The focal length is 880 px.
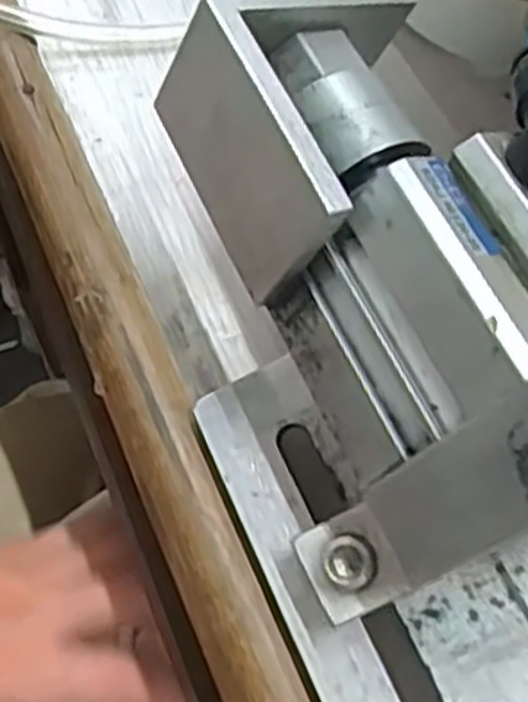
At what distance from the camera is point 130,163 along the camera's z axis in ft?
0.908

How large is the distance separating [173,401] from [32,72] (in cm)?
12.0

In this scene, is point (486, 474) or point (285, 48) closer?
point (486, 474)

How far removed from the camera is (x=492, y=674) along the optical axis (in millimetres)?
207

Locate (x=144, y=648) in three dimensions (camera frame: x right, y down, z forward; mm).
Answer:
(-42, 100, 313)

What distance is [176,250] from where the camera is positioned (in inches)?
10.52

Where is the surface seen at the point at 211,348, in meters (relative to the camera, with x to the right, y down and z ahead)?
(-0.015, -0.001, 0.256)

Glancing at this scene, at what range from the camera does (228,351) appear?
10.05 inches

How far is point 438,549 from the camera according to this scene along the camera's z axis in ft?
0.565

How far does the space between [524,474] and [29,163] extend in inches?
6.91

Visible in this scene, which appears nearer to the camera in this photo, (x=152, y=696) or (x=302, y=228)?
(x=302, y=228)

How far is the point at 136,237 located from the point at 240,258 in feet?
0.255

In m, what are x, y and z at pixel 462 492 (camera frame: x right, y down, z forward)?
(0.035, 0.024, 0.166)

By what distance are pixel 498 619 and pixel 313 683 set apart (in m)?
0.043

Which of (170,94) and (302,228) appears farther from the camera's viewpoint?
(170,94)

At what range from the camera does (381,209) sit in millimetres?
171

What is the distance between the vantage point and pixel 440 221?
0.164 meters

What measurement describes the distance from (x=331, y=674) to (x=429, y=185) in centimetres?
11.3

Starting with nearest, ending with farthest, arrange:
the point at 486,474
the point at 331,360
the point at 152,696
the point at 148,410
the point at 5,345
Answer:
the point at 486,474, the point at 331,360, the point at 148,410, the point at 152,696, the point at 5,345

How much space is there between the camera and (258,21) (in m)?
0.194

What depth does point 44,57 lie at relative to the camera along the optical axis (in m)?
0.293

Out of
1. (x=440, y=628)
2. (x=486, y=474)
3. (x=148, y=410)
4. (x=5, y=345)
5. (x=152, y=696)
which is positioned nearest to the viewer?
(x=486, y=474)

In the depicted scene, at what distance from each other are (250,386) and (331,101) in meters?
0.076
